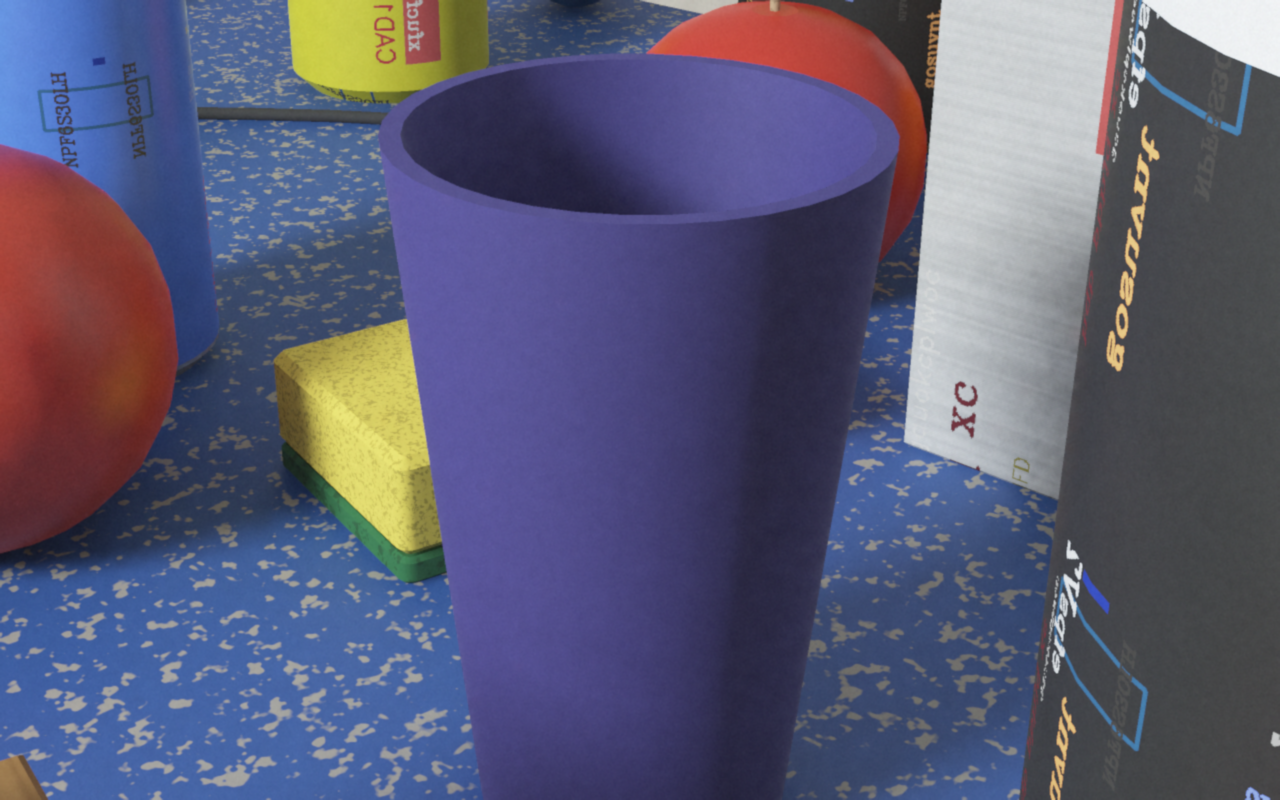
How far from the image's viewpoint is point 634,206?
0.946ft

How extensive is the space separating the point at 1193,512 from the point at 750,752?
140 millimetres

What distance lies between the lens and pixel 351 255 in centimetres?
49.7

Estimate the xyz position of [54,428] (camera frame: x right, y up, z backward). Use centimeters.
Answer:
(-10.4, -0.5, -32.8)

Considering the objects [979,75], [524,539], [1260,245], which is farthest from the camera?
[979,75]

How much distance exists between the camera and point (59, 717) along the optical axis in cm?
31.5

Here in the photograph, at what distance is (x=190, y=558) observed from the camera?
36.0 cm

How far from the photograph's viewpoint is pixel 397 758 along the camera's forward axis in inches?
12.04

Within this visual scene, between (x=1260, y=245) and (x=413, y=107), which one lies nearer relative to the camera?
(x=1260, y=245)

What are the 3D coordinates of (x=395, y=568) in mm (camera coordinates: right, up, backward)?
(-47, -32, -353)

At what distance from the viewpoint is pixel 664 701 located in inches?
10.28

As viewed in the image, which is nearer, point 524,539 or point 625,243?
point 625,243

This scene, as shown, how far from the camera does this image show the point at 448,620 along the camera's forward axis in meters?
0.342

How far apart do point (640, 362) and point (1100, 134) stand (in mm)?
152

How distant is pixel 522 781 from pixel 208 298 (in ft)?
0.633

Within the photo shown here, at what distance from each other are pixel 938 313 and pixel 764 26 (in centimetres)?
9.5

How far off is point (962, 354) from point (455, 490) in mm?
161

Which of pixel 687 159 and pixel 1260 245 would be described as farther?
pixel 687 159

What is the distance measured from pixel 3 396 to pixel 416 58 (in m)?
0.305

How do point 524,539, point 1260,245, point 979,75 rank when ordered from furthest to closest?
point 979,75 > point 524,539 > point 1260,245

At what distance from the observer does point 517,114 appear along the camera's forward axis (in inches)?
10.92

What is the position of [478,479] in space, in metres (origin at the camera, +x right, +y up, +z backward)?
(-0.022, -0.011, -0.250)

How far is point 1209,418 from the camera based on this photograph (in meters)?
0.141
